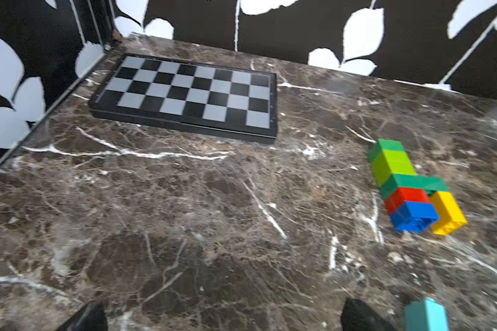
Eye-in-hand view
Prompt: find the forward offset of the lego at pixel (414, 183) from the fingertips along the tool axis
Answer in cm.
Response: 19.9 centimetres

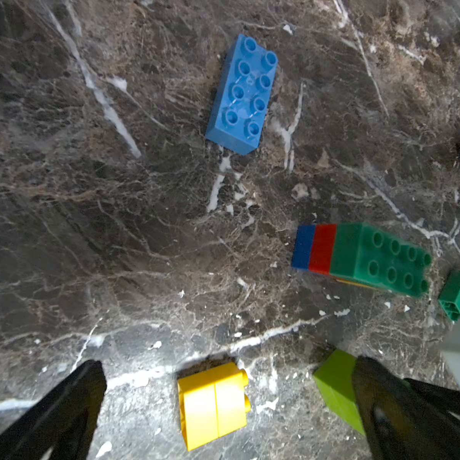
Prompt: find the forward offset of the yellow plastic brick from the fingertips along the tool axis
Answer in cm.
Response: 2.9 centimetres

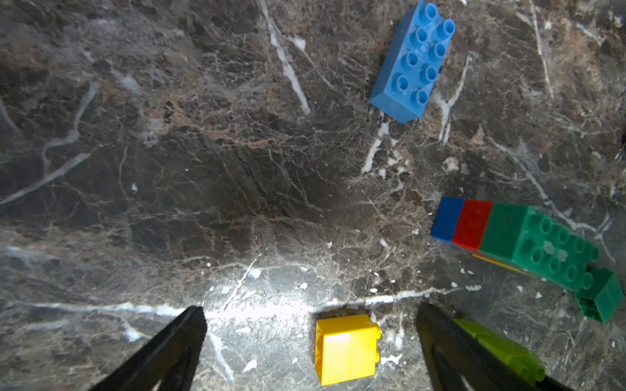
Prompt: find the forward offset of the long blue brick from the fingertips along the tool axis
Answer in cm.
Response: 9.8 centimetres

